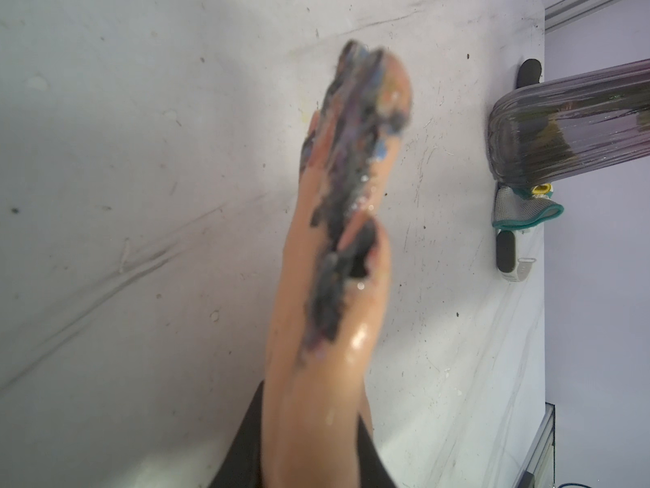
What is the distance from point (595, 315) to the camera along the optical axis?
1.793ft

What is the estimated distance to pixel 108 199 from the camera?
0.255 feet

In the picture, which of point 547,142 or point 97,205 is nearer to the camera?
point 97,205

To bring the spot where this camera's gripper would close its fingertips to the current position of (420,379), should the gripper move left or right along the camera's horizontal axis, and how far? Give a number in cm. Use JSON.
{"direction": "right", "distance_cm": 7.9}

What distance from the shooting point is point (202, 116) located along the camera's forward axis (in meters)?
0.097

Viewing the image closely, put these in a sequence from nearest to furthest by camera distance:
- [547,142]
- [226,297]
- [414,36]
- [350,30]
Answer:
1. [226,297]
2. [350,30]
3. [414,36]
4. [547,142]

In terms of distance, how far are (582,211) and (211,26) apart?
69.0cm

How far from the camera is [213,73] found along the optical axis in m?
0.100

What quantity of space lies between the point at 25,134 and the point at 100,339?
5.6 centimetres

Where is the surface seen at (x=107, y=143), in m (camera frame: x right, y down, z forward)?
(-0.066, -0.028, 0.077)

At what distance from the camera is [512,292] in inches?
15.72

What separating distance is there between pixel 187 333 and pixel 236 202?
0.049m

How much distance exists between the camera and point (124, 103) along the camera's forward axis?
0.263 ft

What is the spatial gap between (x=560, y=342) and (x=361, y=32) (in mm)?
672

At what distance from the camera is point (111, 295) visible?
7.9 cm

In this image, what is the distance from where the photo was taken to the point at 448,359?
0.826 feet

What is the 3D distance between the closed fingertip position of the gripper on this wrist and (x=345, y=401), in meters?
0.044

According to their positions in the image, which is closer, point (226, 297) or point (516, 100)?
point (226, 297)

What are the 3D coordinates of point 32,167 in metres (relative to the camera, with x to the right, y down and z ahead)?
(-0.077, -0.019, 0.066)

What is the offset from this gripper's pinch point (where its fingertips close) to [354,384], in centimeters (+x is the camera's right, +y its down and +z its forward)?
(1.3, -2.2, -3.7)

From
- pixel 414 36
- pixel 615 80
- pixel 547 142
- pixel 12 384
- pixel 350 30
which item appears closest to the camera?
pixel 12 384

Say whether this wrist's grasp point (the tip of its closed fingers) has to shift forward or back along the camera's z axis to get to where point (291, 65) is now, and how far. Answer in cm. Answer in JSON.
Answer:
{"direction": "forward", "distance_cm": 3.0}

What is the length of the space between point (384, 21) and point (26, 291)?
0.723 feet

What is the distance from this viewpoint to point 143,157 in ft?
0.275

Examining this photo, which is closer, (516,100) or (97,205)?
(97,205)

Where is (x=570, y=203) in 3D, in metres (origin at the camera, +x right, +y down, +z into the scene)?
(0.462, -0.073, 0.558)
